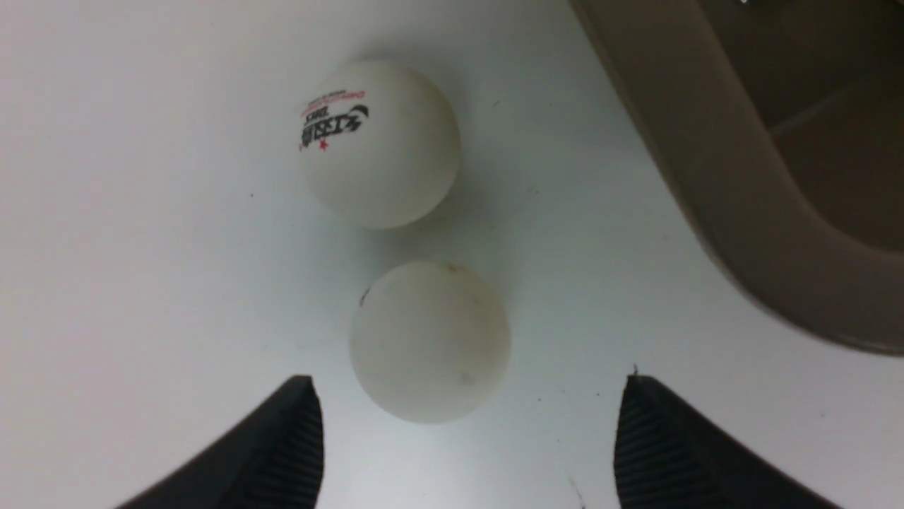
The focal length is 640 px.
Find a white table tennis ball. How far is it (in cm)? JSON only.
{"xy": [431, 338], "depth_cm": 14.2}
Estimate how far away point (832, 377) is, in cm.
17.5
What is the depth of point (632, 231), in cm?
17.6
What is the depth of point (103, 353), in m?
0.179
